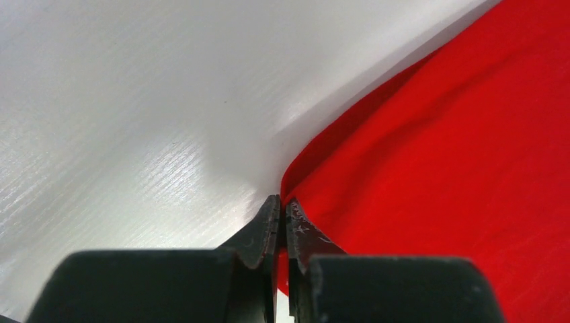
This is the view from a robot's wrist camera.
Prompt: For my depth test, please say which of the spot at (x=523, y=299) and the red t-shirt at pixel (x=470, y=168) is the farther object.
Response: the spot at (x=523, y=299)

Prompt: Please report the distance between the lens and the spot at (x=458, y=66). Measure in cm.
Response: about 13.7 cm

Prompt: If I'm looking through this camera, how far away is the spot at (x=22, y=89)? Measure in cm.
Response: about 11.2 cm

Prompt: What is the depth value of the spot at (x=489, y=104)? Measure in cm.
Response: about 14.6 cm

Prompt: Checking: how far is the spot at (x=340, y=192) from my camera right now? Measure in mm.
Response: about 149 mm

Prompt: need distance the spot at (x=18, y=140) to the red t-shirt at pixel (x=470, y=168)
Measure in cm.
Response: about 21.7 cm

